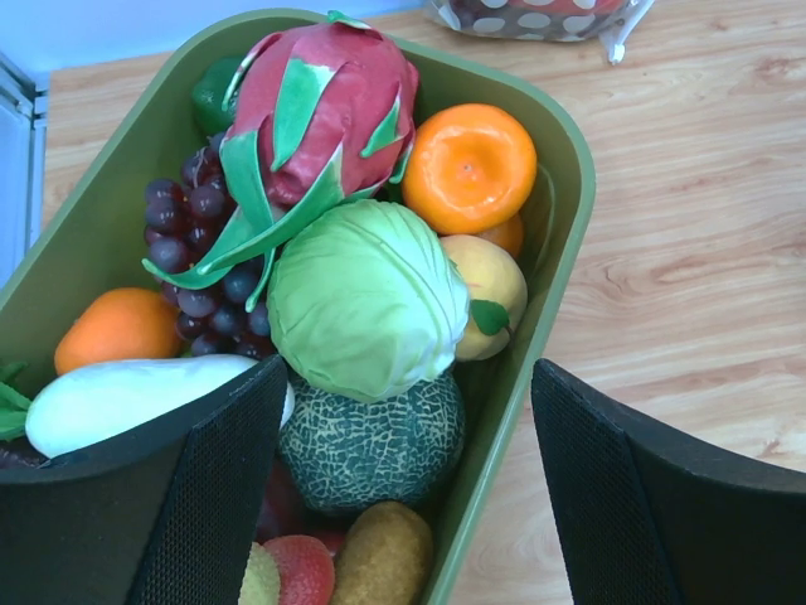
Which way is the bag at x=524, y=19 from the gripper, left or right? Right.
Question for the scene: gripper goes 700 mm ahead in its facing direction — is the bag at x=524, y=19 still beyond it? Answer yes or no. No.
how far to the red fruit at x=304, y=560 from the fingertips
Use millimeters. Approximately 113 mm.
In which direction and by how much should the end effector translate sideways to align with the pink dragon fruit at x=320, y=132 in millimeters? 44 mm to the left.
depth of the pink dragon fruit at x=320, y=132
Use millimeters. Approximately 240 mm.
